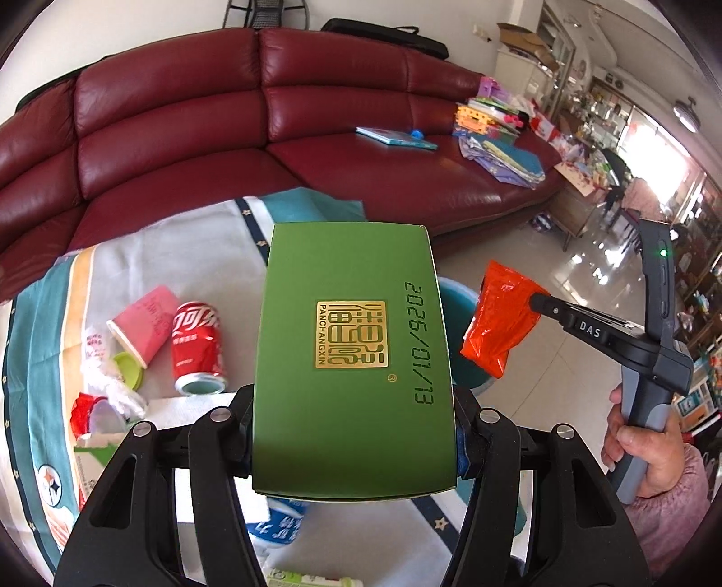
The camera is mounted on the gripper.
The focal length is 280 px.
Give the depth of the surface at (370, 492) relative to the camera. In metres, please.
0.064 metres
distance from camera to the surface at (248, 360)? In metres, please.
0.294 metres
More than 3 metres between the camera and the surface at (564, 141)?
no
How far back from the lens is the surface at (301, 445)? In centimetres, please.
7.0 centimetres
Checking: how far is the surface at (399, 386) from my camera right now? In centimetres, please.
8.1 centimetres
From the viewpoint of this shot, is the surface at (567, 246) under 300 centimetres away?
yes
